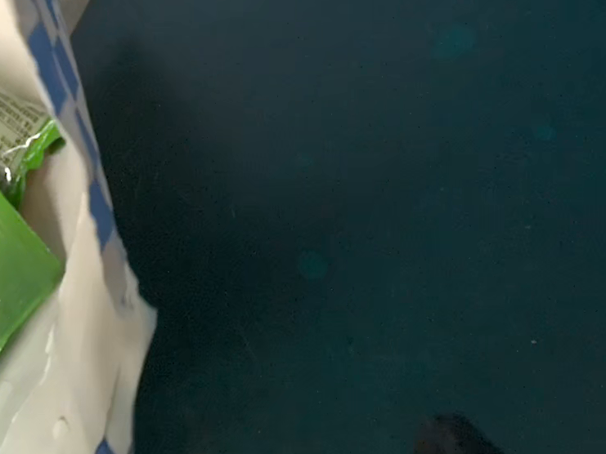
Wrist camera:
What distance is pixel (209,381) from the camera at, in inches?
9.6 inches
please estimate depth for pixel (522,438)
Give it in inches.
8.9 inches
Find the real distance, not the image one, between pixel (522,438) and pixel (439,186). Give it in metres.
0.092 metres
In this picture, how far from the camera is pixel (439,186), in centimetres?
25.3 centimetres
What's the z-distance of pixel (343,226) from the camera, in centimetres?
25.4 centimetres
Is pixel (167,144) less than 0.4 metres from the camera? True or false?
True
